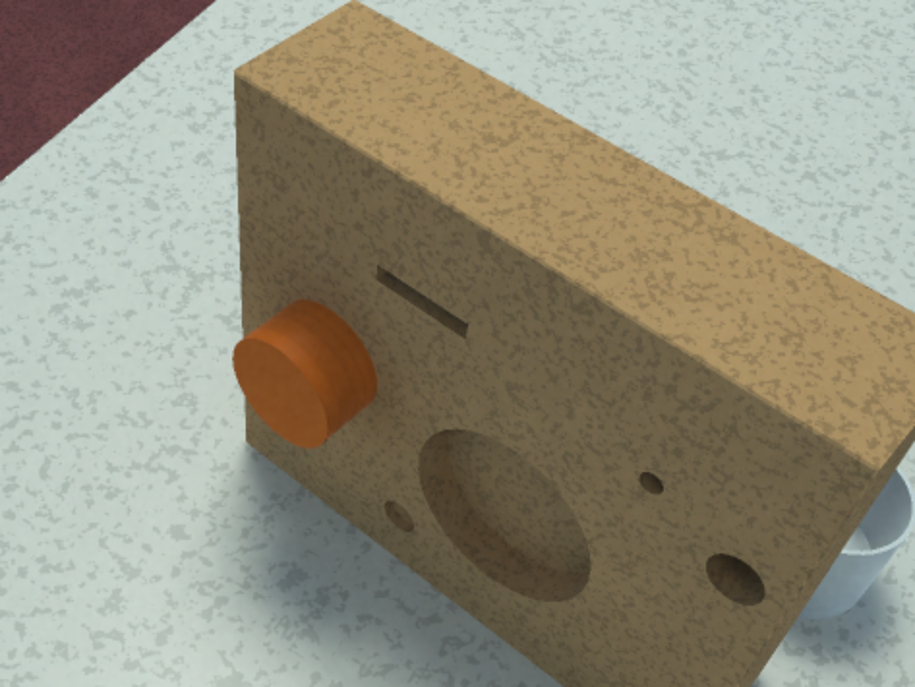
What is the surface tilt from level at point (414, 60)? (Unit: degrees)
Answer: 0
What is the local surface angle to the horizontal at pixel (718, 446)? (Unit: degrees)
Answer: 90
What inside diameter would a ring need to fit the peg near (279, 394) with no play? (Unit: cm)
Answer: 3
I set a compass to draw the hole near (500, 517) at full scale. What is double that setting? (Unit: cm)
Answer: 5
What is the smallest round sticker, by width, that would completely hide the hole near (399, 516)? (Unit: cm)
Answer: 1
